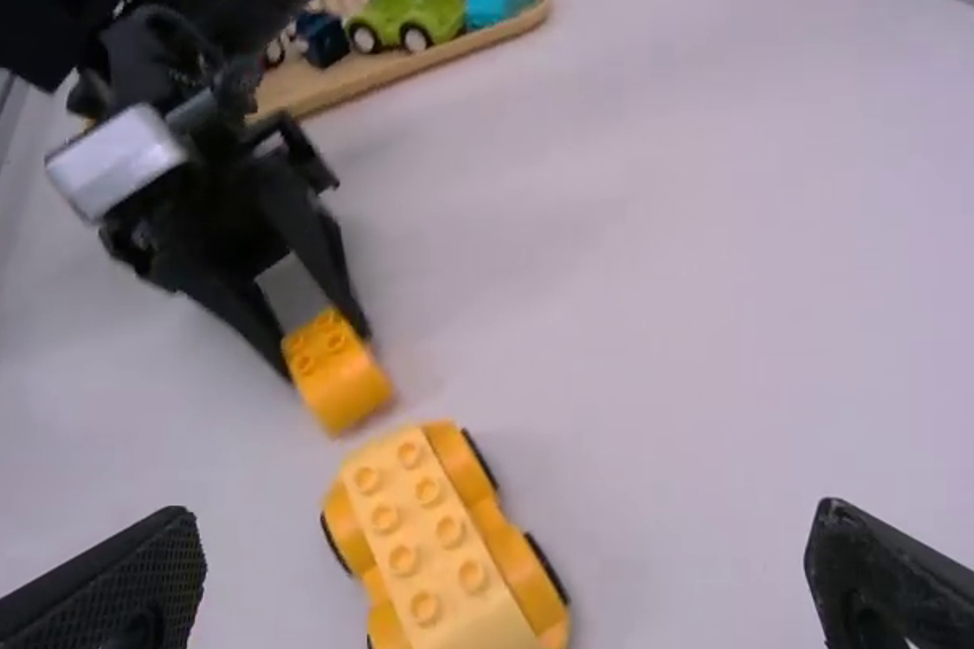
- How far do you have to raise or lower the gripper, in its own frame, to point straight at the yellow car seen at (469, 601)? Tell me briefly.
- Move the gripper 8.4 cm down.
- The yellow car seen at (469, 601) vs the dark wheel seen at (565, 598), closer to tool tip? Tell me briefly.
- The yellow car sits closer.
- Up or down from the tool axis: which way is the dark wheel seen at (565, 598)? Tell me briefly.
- It's down in the gripper's frame.
